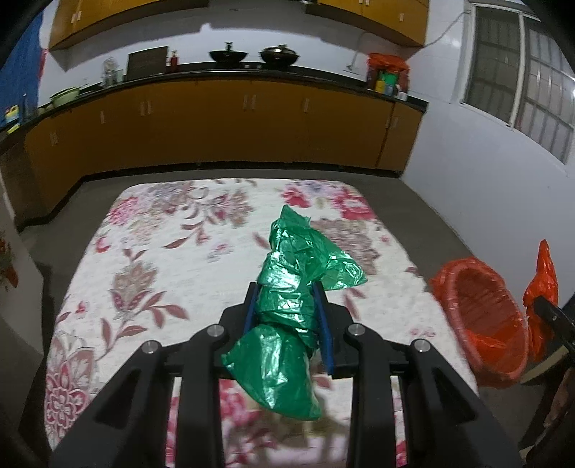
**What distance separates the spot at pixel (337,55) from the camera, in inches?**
61.2 in from the camera.

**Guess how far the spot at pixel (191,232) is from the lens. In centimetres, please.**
That's 32.6 cm.

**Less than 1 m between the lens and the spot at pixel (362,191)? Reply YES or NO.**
NO

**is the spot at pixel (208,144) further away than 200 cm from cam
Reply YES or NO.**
NO

